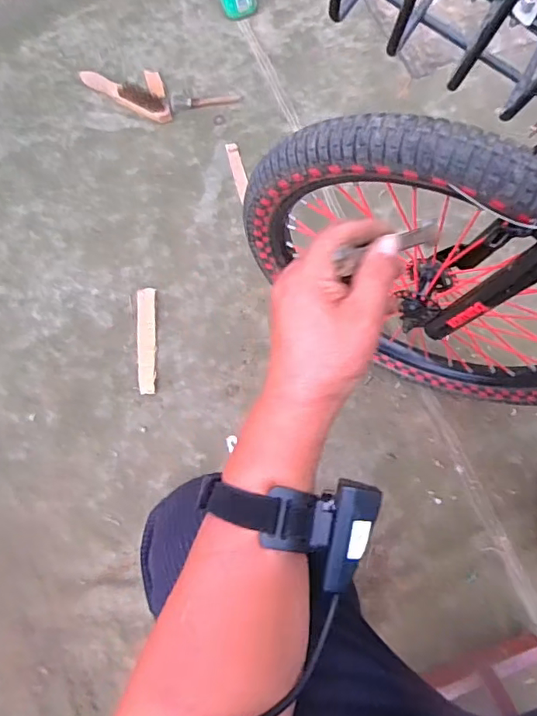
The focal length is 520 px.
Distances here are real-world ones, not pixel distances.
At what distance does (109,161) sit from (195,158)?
175 millimetres

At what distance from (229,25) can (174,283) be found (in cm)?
62.4

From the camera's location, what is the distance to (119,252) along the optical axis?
1010 millimetres

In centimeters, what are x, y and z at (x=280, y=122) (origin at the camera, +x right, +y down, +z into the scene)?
(2.6, -47.0, 103.1)

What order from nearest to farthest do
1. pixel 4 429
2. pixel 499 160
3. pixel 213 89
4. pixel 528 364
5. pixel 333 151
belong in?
pixel 499 160
pixel 333 151
pixel 528 364
pixel 4 429
pixel 213 89

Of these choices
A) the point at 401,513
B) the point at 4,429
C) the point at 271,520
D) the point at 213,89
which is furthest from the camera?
the point at 213,89

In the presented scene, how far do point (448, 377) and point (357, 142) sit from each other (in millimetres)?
449

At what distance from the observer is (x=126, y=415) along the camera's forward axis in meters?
0.933

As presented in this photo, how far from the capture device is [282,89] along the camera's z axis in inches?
42.27

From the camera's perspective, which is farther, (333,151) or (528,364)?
(528,364)

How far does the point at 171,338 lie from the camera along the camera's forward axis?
0.963 m

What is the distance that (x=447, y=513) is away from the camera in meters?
0.809

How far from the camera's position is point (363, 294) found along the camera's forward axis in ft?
1.056

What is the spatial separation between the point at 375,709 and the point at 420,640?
1.446 feet

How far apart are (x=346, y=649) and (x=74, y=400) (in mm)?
686

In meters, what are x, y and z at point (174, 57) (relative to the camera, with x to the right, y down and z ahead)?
(-0.200, -0.651, 1.130)

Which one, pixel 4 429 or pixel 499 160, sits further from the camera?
pixel 4 429

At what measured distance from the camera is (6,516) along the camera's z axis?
94.2 centimetres

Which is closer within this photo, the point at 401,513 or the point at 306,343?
the point at 306,343

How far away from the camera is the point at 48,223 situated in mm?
1042

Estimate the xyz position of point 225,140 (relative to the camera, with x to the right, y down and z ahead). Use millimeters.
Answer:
(-85, -439, 1048)

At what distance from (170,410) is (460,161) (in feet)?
2.154

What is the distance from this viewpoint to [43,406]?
0.952 m
